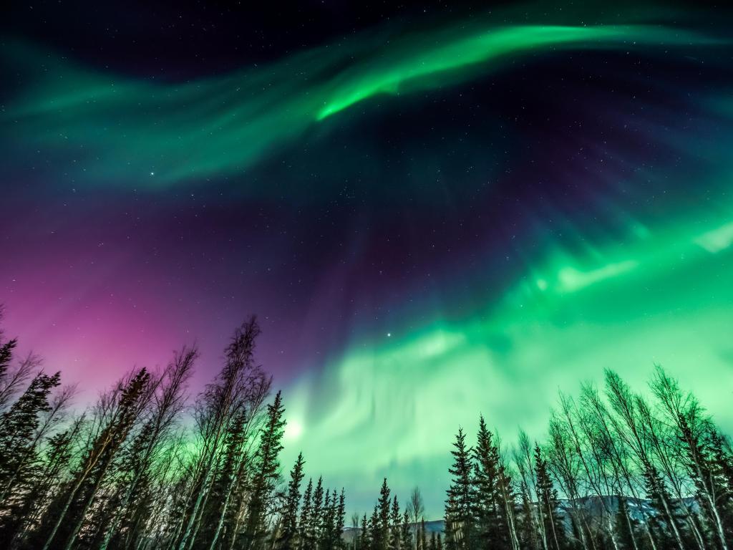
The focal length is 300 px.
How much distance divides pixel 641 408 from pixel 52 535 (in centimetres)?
3441

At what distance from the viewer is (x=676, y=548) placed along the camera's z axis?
31734 millimetres

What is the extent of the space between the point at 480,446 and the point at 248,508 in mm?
24941

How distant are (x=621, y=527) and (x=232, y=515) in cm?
4376

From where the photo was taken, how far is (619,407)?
21969 millimetres

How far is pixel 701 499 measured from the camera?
73.3 feet

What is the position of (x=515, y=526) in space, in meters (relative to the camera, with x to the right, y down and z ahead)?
(15.85, 26.73, 32.22)

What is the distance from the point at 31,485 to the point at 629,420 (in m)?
49.7

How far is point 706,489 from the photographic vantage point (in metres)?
15.2

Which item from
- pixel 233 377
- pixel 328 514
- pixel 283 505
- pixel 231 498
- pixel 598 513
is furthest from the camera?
pixel 328 514

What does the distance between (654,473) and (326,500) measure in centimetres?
4942

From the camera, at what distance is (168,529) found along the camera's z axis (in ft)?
103

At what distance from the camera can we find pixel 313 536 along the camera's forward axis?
41.7m

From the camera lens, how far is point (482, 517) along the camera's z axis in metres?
30.7

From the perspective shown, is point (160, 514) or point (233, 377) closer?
point (233, 377)

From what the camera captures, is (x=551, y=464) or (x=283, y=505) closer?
(x=551, y=464)

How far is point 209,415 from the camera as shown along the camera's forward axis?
54.0 feet

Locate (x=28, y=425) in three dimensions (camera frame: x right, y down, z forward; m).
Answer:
(-28.77, 12.78, 25.86)

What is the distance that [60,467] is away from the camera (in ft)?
87.0

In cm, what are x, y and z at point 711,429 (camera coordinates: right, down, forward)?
(2296, 1027, 2020)

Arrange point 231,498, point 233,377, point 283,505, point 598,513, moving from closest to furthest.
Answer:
point 233,377 < point 598,513 < point 231,498 < point 283,505

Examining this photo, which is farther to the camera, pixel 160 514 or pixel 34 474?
pixel 160 514

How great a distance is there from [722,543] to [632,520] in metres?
23.3
